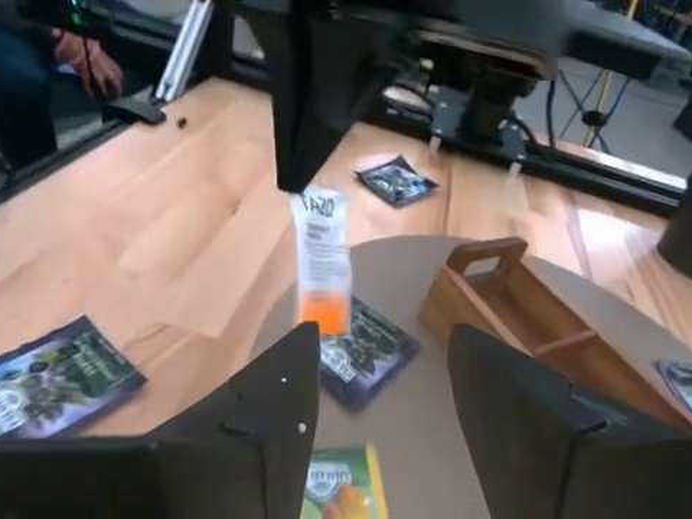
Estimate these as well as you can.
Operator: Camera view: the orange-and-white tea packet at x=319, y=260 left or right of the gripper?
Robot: Left
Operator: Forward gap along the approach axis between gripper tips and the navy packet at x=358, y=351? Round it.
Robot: 7 inches
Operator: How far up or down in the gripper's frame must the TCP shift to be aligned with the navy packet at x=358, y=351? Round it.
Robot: 4 inches down
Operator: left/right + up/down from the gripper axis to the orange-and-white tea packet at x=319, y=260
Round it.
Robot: 1 inch to the left, then 1 inch down
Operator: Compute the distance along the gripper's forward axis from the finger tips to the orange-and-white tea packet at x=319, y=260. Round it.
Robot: 5 inches
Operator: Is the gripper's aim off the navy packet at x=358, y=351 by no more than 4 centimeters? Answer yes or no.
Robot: No
